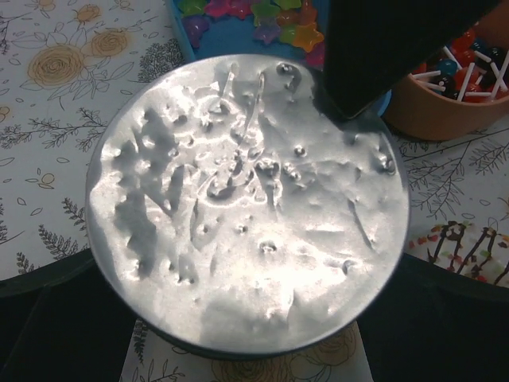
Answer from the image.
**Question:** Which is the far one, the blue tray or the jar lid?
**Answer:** The blue tray.

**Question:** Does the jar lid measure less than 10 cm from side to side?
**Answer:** Yes.

